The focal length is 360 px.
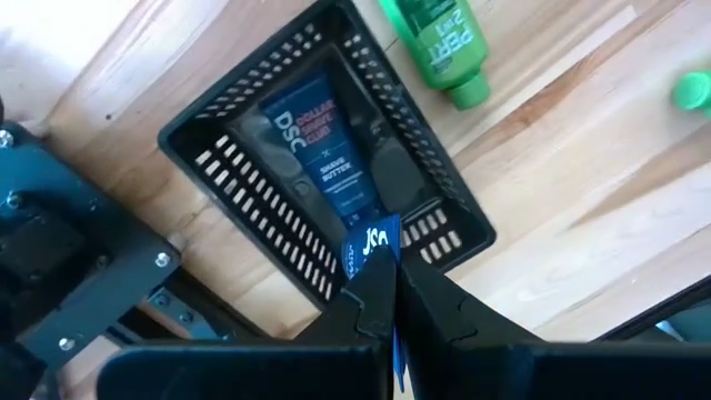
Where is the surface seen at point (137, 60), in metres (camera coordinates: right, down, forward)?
(-0.126, -0.082, 0.204)

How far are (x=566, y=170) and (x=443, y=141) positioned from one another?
92 mm

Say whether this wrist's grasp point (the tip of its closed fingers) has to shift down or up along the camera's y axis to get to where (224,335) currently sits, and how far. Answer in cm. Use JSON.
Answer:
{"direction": "down", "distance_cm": 7.7}

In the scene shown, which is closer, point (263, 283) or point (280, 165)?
point (280, 165)

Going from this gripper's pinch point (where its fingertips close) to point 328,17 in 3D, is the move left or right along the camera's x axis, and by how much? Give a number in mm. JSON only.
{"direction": "left", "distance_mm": 24}

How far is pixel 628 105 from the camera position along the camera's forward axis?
9.21 inches

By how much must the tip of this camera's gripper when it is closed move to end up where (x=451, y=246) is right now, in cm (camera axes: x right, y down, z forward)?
(4.6, 0.7, 10.7)

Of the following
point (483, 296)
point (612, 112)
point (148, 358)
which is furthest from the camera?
point (483, 296)

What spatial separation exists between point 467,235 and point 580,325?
0.618 feet

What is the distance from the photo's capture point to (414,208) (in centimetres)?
24.9

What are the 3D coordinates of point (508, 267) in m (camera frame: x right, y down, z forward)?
(0.119, 0.050, 0.283)

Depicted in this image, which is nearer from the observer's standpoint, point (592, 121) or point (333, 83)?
point (333, 83)

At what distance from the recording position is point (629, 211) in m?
0.268

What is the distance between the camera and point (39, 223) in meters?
0.204

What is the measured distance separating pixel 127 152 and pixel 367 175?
152 millimetres

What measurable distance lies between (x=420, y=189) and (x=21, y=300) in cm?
23.4

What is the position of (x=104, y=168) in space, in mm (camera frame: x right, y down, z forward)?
(-162, -22, 229)

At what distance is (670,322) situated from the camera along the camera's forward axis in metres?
0.314

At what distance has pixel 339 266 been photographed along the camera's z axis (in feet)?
0.849

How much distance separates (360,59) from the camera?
193 mm

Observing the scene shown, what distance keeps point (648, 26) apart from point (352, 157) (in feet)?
0.638

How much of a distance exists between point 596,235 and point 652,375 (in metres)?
0.286

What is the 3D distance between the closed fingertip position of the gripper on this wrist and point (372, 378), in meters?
0.075

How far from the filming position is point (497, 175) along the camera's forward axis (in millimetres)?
249

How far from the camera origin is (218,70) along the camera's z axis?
20.9 cm

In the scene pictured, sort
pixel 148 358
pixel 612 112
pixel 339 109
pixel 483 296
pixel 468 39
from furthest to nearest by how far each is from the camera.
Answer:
pixel 483 296
pixel 612 112
pixel 339 109
pixel 468 39
pixel 148 358

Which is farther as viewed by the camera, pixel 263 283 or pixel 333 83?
pixel 263 283
